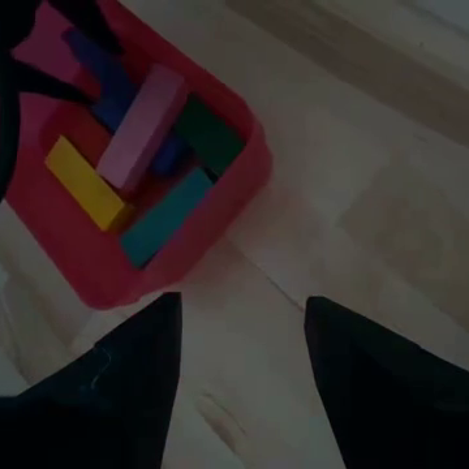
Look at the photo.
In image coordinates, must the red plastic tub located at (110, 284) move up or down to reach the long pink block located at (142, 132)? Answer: up
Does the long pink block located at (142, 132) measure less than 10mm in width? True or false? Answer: False
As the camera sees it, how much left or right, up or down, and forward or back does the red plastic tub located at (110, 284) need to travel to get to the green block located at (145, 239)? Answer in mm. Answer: right by 19; up by 27; forward by 12
